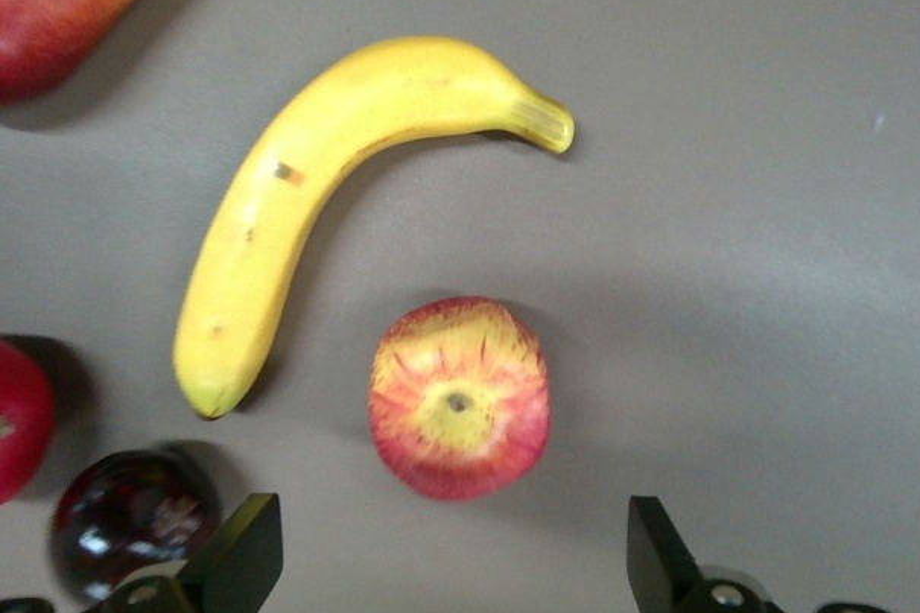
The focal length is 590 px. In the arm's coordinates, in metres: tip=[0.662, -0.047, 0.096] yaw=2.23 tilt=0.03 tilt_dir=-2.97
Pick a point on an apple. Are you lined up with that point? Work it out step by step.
Apple: at (460, 399)
Going straight down, the gripper lands at: (459, 481)
Error right in the picture ≈ 0.001 m
Error up in the picture ≈ 0.029 m
Picture right, in the arm's axes = (cos(yaw), sin(yaw)) = (cos(2.23), sin(2.23)) = (-0.612, 0.790)
Picture up, in the arm's axes = (-sin(yaw), cos(yaw)) = (-0.790, -0.612)
Move = error right · picture right + error up · picture up = 0.001 · (-0.612, 0.790) + 0.029 · (-0.790, -0.612) = (-0.024, -0.017) m
New position = tip + move = (0.662, -0.047) + (-0.024, -0.017) = (0.638, -0.064) m
Length of the move = √((-0.024)² + (-0.017)²) = 0.029 m
Lined up (within 0.02 m)? 0.029 ≥ 0.02, so no
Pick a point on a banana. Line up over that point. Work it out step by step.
Banana: at (314, 193)
Going straight down, the gripper lands at: (459, 481)
Error right in the picture ≈ -0.053 m
Error up in the picture ≈ 0.102 m
Picture right, in the arm's axes = (cos(yaw), sin(yaw)) = (cos(2.23), sin(2.23)) = (-0.612, 0.790)
Picture up, in the arm's axes = (-sin(yaw), cos(yaw)) = (-0.790, -0.612)
Move = error right · picture right + error up · picture up = -0.053 · (-0.612, 0.790) + 0.102 · (-0.790, -0.612) = (-0.048, -0.104) m
New position = tip + move = (0.662, -0.047) + (-0.048, -0.104) = (0.614, -0.151) m
Length of the move = √((-0.048)² + (-0.104)²) = 0.115 m
Already lined up (within 0.02 m)? 0.115 ≥ 0.02, so no
